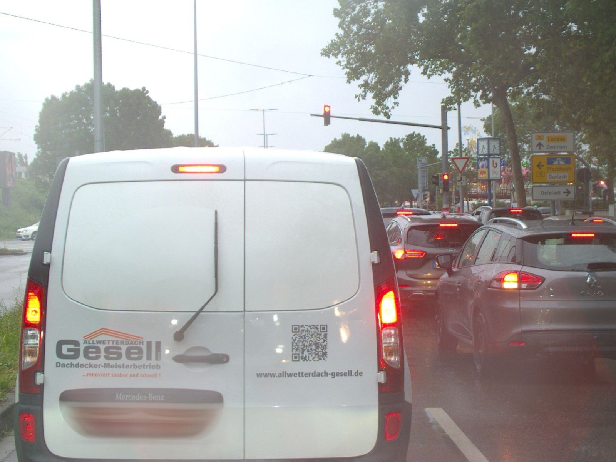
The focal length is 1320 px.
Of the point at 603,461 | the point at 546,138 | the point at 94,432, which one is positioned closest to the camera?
the point at 94,432

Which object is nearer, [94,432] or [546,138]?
[94,432]

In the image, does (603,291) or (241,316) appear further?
(603,291)

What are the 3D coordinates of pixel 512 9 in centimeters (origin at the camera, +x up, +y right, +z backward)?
(583, 541, -3498)

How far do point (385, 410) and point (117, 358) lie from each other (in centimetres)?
114

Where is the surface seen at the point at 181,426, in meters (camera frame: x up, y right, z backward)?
(-0.81, -0.52, -5.46)

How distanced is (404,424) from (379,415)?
11cm

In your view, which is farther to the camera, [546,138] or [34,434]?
[546,138]

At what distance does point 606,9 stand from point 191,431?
26.3 m

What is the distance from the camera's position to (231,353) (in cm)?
549

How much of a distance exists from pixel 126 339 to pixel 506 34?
99.2 ft

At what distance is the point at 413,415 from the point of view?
5.58 metres

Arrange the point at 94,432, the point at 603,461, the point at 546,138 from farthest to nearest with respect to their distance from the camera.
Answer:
the point at 546,138 → the point at 603,461 → the point at 94,432

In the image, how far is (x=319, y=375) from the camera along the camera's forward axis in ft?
18.0

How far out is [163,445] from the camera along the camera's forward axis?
5419 millimetres

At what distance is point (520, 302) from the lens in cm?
1158

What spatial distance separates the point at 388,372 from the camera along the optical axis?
554 cm

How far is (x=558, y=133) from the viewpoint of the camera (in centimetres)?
4361

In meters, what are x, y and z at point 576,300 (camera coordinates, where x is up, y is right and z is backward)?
(-0.59, 2.31, -11.39)

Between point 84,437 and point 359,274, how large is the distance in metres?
1.33

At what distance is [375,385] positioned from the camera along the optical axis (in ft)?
18.2

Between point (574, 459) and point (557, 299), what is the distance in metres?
1.36

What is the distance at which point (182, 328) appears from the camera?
546 centimetres
